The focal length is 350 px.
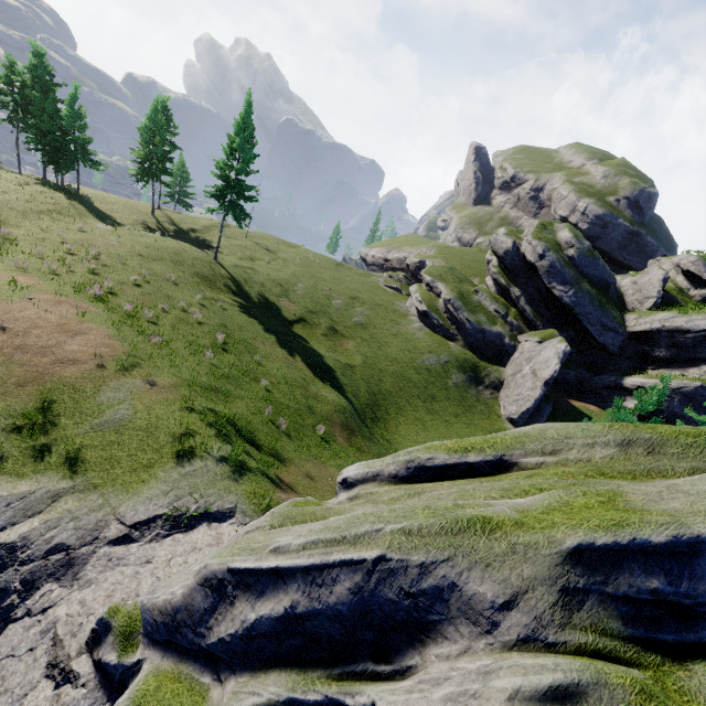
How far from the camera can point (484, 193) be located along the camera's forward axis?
234 feet

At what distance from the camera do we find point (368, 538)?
4.62 metres

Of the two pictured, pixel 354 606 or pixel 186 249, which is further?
pixel 186 249

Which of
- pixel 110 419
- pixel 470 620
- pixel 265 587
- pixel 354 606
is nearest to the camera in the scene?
pixel 470 620

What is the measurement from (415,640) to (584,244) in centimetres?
4432

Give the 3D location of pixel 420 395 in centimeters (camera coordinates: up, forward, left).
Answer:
(-405, 3369, -647)

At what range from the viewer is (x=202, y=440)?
40.9 feet

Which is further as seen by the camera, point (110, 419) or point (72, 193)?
point (72, 193)

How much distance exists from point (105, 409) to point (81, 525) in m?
4.32

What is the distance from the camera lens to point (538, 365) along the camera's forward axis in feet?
111

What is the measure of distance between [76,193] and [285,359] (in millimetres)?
31458

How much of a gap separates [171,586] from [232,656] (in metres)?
1.64

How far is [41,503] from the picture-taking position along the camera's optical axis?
1002 cm

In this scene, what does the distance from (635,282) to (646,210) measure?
93.7 feet

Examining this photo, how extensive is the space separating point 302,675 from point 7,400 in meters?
13.9

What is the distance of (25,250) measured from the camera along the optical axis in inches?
889

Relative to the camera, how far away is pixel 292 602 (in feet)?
15.9

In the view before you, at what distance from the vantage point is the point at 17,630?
8078 mm

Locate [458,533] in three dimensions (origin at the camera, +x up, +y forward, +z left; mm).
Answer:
(-2169, 4246, -1267)

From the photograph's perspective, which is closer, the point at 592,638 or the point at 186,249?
the point at 592,638

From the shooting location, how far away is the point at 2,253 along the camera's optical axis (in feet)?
68.9

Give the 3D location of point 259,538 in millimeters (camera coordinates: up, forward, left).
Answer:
(-2997, 5691, 1503)

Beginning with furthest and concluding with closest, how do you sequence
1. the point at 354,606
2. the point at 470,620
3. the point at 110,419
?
the point at 110,419 → the point at 354,606 → the point at 470,620
